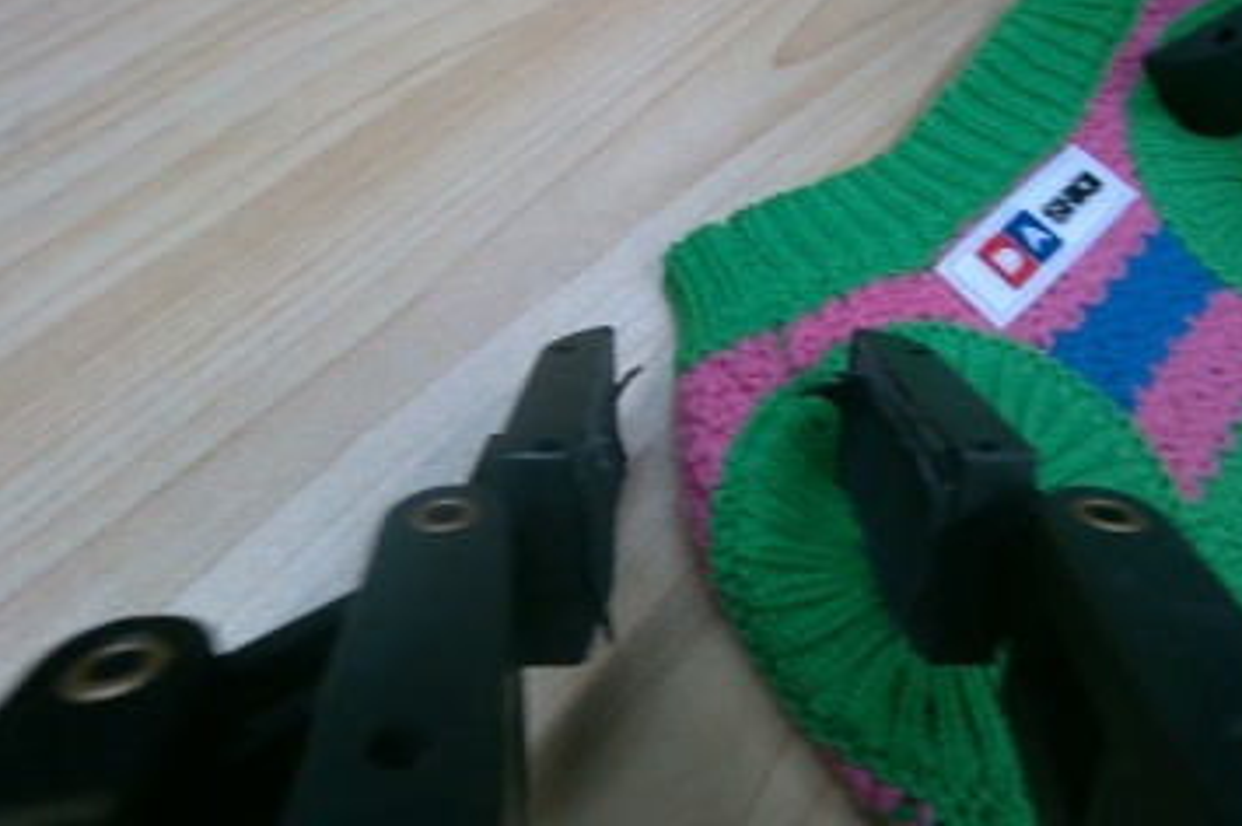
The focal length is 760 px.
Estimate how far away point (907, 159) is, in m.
0.131
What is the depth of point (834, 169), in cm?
13.8
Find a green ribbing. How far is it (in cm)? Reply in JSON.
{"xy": [799, 246], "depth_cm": 12.0}
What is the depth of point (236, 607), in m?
0.098
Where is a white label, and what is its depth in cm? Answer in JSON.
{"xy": [1026, 243], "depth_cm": 12.3}
